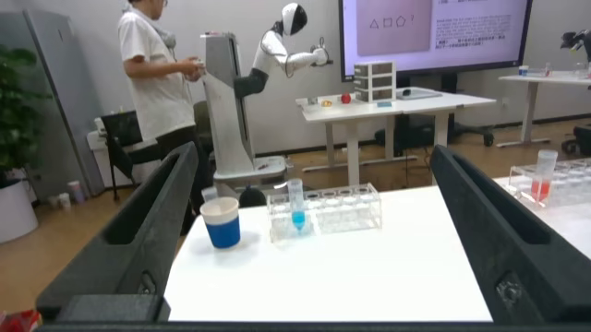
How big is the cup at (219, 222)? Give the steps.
True size ≈ 10.3 cm
Endpoints: (219, 198), (220, 248)
Size in the image = √((220 − 219)² + (248 − 198)²) = 50 px
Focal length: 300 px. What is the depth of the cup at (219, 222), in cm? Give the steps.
Depth = focal length × true size / size in the image = 300 × 10.3 / 50 = 61.8 cm
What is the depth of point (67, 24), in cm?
291.7
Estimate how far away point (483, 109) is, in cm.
367.1
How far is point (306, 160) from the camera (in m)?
3.42
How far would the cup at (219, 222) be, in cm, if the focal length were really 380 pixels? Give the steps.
Depth = focal length × true size / size in the image = 380 × 10.3 / 50 = 78.3 cm
